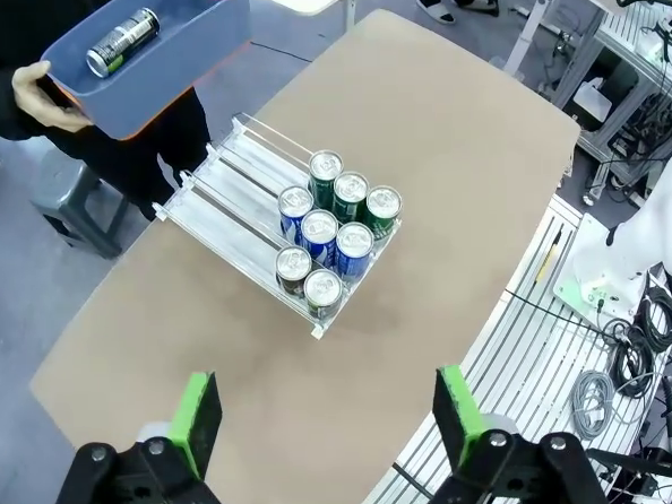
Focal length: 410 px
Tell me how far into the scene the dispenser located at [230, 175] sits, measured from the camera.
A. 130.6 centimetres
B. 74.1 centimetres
B

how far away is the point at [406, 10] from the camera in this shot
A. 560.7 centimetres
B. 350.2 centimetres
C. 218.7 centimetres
C

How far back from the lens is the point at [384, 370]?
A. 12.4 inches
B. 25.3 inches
B

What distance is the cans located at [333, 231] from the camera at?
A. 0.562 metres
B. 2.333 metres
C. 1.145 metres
A

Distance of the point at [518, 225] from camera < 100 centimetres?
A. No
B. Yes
B

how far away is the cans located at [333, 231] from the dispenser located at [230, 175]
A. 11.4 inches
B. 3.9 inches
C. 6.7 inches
A

